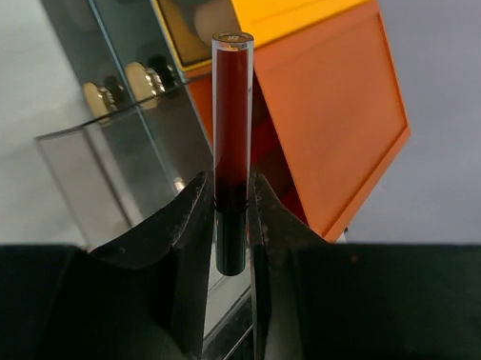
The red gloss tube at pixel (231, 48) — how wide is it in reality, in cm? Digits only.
1.2
